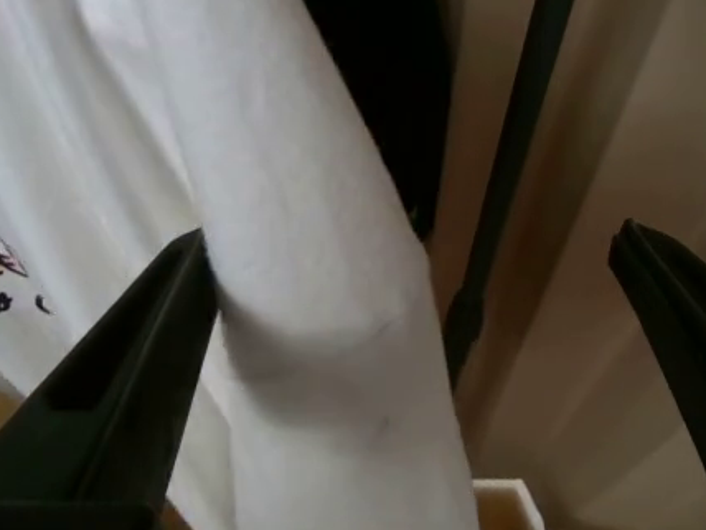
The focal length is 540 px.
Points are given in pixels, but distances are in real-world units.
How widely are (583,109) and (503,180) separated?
261 millimetres

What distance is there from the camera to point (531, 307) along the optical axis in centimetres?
79.9

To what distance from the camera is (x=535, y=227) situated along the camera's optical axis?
2.314 feet

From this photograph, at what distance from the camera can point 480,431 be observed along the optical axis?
112.2cm

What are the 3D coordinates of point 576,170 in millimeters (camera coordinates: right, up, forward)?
(264, 111, 610)

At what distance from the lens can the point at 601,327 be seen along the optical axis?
2.340ft

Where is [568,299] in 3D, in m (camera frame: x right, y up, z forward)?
(0.305, -0.049, 0.734)

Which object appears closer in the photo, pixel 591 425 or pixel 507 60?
pixel 507 60

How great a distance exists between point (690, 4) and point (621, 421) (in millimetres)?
588

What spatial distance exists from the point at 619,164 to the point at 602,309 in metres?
0.22

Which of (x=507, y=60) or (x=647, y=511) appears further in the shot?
(x=647, y=511)

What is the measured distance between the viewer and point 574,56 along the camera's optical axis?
1.753ft

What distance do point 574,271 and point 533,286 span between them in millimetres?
86

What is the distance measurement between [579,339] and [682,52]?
425 millimetres

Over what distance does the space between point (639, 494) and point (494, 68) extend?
72.0 cm

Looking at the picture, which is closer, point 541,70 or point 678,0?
point 541,70

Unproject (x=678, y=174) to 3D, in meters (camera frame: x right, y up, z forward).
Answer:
(0.334, 0.093, 0.521)

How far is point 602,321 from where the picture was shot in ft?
2.31

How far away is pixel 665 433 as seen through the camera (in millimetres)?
722

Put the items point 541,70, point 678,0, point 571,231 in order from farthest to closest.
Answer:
1. point 571,231
2. point 678,0
3. point 541,70

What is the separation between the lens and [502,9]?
0.56 metres

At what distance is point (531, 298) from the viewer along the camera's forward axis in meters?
0.79

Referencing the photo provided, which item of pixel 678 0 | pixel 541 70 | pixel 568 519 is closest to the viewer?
pixel 541 70
